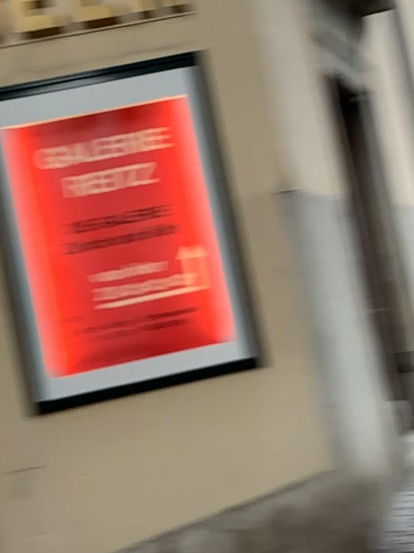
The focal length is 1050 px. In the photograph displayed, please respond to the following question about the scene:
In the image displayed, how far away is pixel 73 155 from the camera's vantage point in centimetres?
475

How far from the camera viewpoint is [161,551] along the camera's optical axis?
182 inches

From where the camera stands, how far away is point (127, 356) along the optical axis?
4.74 metres

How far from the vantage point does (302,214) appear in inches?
184

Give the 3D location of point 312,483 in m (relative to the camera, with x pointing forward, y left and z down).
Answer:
(4.68, -0.47, 0.92)

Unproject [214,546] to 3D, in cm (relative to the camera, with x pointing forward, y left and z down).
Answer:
(463, -4, 118)

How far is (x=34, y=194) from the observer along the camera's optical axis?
15.6 ft

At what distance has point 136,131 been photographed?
4756mm

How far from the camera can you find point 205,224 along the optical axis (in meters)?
4.69

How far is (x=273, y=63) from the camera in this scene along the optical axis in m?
4.69

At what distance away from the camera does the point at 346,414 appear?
4762 millimetres
